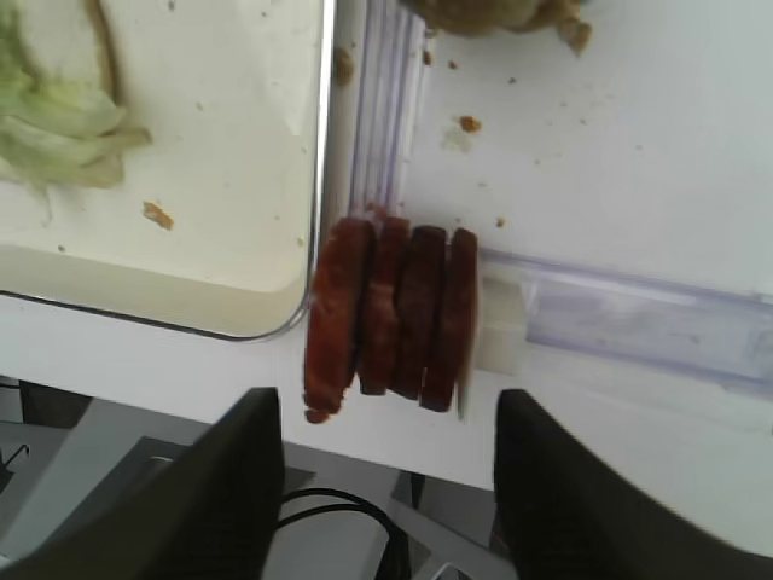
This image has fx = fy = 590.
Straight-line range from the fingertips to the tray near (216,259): 14.4 cm.
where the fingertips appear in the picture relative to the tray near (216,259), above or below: Below.
